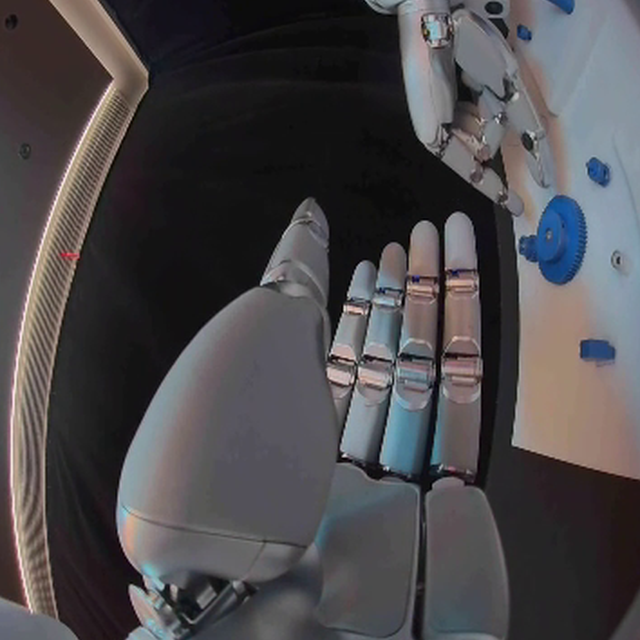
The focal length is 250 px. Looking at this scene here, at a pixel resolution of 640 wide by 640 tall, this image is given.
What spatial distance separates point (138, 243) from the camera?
0.78 meters

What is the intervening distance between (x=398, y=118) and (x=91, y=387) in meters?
1.38

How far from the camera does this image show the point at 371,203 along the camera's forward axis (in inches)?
24.64

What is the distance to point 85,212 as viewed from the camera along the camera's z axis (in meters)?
0.86

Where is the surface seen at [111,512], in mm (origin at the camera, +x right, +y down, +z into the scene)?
(-752, 588, 597)

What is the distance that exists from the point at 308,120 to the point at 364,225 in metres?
0.38

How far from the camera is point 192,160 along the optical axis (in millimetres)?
798

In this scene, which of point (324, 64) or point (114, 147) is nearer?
point (324, 64)

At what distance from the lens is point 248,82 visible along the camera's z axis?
82.9 centimetres

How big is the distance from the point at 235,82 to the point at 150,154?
1.568 feet

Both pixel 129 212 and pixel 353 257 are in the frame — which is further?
pixel 129 212

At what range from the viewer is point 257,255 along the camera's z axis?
66.0 cm

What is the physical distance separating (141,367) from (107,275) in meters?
0.43

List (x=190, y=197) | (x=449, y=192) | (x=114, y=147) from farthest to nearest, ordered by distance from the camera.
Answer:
(x=114, y=147), (x=190, y=197), (x=449, y=192)

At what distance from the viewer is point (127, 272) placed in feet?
2.50

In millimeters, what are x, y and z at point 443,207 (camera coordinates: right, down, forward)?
(329, -233, 586)

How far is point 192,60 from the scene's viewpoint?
100.1 cm

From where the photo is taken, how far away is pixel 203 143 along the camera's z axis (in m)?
0.81

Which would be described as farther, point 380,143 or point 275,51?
point 275,51

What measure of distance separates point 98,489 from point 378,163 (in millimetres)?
1360

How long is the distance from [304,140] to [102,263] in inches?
37.77

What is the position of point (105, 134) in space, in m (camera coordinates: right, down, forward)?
(-1.149, -0.826, 0.874)

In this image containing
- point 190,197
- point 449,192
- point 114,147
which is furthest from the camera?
point 114,147
